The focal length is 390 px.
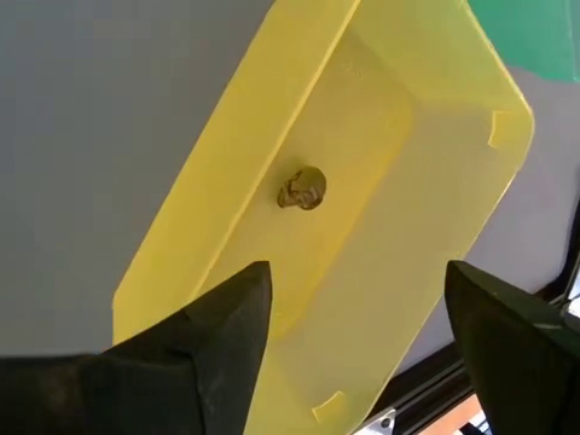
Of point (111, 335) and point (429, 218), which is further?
point (429, 218)

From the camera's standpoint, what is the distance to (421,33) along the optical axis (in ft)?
0.50

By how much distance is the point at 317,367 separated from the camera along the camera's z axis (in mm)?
219

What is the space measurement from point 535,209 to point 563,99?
0.330ft

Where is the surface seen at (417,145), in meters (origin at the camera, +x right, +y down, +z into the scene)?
(0.073, -0.041, 0.220)

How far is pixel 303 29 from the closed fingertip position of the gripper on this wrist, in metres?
0.08

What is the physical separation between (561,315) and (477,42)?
11.0cm

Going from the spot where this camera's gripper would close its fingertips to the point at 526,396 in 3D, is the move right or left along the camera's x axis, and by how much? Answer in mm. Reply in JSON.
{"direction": "right", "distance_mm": 24}

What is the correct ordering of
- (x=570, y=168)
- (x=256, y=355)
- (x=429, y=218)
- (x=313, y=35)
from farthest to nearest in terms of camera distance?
(x=570, y=168) > (x=429, y=218) > (x=313, y=35) > (x=256, y=355)

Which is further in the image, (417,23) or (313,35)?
(417,23)

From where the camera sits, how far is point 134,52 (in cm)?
14.3

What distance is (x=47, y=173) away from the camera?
5.69 inches

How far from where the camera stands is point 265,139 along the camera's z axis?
0.12 metres

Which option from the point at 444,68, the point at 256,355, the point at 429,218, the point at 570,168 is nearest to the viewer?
the point at 256,355

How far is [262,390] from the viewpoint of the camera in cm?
19.6

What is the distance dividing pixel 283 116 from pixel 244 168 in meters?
0.02

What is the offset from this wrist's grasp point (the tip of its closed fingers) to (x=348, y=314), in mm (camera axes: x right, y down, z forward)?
(13, 36, 113)

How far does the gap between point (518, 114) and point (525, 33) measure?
0.04 meters

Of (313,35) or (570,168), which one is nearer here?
(313,35)

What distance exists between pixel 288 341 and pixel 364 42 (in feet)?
0.55

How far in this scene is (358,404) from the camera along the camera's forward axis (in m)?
0.20

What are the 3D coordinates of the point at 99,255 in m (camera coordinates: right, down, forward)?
(-0.076, 0.015, 0.165)

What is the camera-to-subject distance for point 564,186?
36.4 cm

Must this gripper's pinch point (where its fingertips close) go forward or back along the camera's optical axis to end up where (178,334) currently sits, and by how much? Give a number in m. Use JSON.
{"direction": "back", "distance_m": 0.040}

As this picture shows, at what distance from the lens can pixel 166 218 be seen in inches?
6.48

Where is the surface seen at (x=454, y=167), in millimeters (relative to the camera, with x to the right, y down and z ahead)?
(87, -26, 201)
